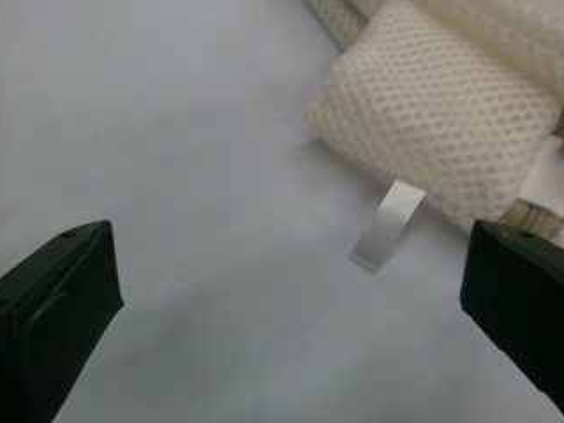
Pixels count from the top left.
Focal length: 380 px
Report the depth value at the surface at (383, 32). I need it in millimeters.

Somewhere near 152 mm.

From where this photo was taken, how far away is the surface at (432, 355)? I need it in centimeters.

About 13.3 cm.

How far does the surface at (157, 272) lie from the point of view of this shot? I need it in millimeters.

The surface at (157, 272) sits about 133 mm away.

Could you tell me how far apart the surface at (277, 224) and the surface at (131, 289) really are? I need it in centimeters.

It's about 5.7 cm.

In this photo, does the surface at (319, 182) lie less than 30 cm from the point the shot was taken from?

yes

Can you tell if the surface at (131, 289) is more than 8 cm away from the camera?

yes

